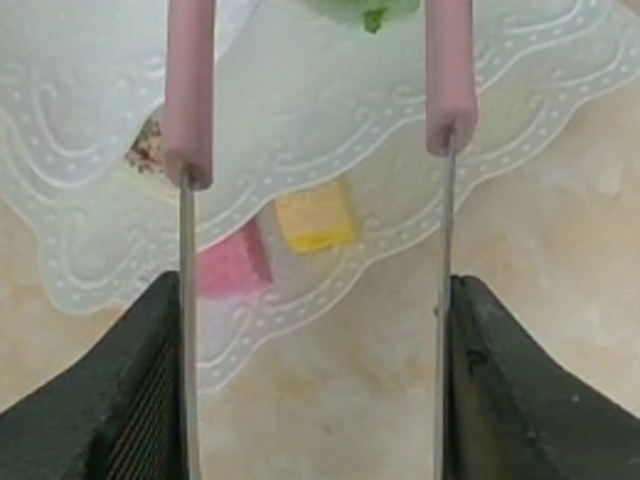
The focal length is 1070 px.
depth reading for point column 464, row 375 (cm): 12.0
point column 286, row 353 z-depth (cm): 46.3
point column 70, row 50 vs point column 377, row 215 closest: point column 70, row 50
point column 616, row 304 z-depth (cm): 45.1
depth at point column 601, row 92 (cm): 45.7
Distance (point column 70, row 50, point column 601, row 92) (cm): 30.1
